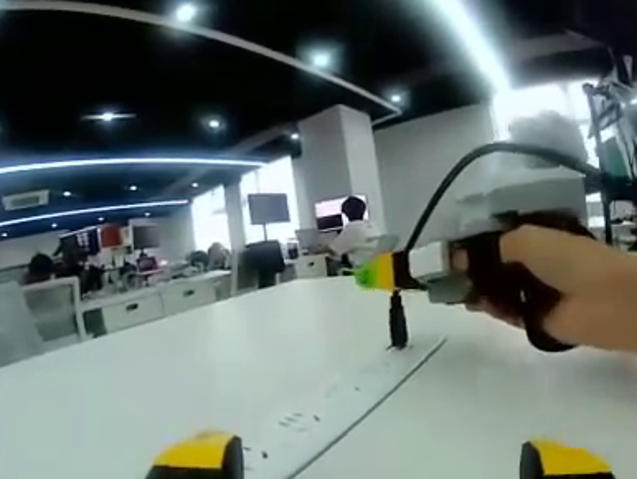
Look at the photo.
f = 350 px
Operator: How far off is pixel (434, 137) from pixel (398, 136)? Use m.
Robot: 0.63 m or so.
Operator: How far off is pixel (555, 313) from pixel (538, 99)? Use m.
Robot: 4.77 m or so.
Operator: How far off is pixel (294, 332) from pixel (337, 15)? Use m.
Robot: 3.06 m or so.
Operator: So how far away from us is pixel (537, 33) in this picture? Use m.
Robot: 2.56 m from the camera.
Operator: How much farther into the scene does pixel (538, 99) lie than pixel (337, 15)? Use m.
Robot: Something like 0.99 m.
Operator: In this picture, how far from the camera is pixel (398, 136)? Use m.
Robot: About 5.34 m from the camera.
Operator: How far off is pixel (555, 313) from whoever took this picture? Use m.
Robot: Pixel (555, 313) sits about 0.16 m away.
